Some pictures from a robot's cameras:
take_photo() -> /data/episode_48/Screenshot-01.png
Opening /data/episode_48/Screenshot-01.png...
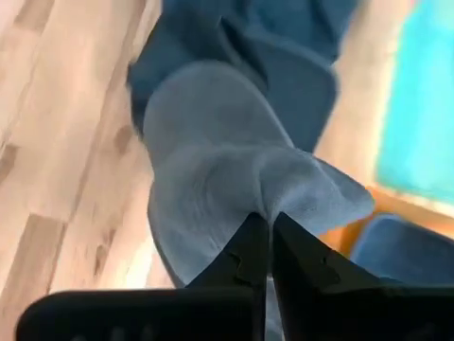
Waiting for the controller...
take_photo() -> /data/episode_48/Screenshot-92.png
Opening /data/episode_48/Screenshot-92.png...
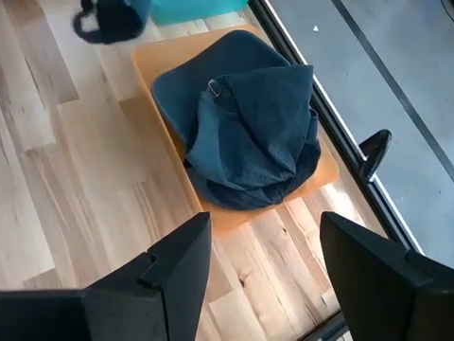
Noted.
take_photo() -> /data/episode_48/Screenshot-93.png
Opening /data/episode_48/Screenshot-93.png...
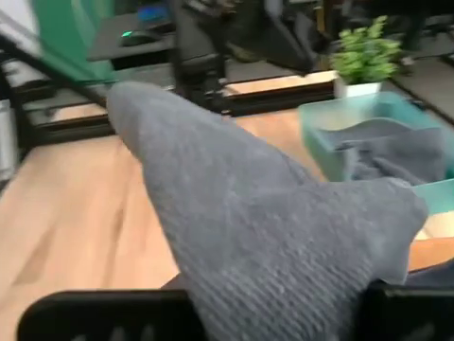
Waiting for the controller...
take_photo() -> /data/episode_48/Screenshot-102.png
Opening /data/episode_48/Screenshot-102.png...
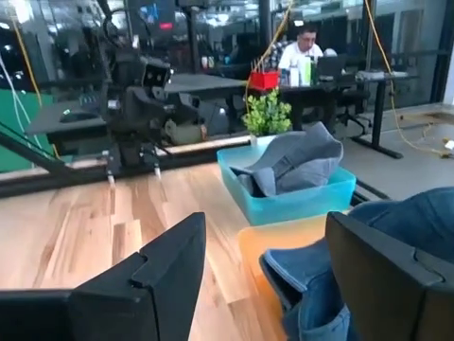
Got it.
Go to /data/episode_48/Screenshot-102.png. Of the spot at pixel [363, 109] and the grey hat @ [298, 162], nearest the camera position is the grey hat @ [298, 162].
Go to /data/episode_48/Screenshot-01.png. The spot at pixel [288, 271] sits 7.4 cm from the camera.
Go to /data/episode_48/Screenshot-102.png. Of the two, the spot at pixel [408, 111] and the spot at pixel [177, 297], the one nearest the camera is the spot at pixel [177, 297].
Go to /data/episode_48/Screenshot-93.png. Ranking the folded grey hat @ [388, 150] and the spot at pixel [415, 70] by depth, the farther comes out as the spot at pixel [415, 70].
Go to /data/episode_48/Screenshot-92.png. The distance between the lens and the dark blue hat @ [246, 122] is 39.8 cm.
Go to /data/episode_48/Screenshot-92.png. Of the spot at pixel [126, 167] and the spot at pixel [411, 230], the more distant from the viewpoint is the spot at pixel [411, 230].
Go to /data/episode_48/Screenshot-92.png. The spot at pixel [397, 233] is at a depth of 42.7 cm.
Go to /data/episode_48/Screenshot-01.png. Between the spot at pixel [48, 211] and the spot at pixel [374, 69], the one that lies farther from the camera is the spot at pixel [374, 69].
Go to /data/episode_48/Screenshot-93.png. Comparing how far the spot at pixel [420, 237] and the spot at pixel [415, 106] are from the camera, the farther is the spot at pixel [415, 106].
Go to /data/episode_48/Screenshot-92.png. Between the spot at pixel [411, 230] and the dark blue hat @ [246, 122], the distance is 141.5 cm.
